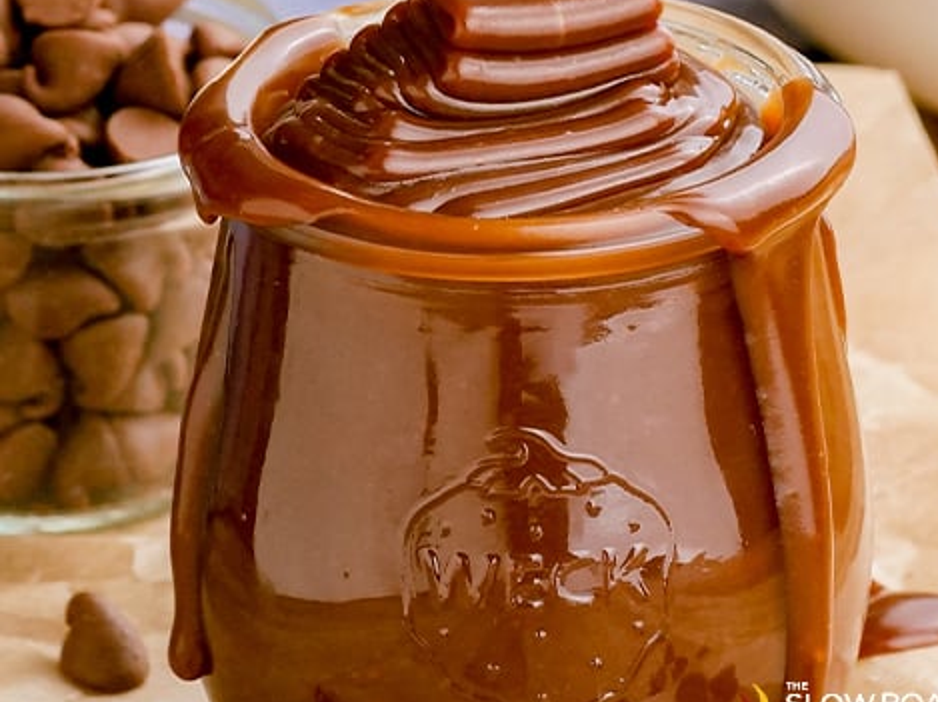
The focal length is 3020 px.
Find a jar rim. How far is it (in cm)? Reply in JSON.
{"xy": [495, 239], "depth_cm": 29.1}
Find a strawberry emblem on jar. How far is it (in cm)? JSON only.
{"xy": [539, 577], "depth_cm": 29.9}
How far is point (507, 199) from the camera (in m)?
0.299
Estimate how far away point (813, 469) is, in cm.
30.7
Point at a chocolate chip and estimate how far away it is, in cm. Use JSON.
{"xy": [103, 647], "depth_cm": 36.3}
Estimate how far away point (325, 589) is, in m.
0.305
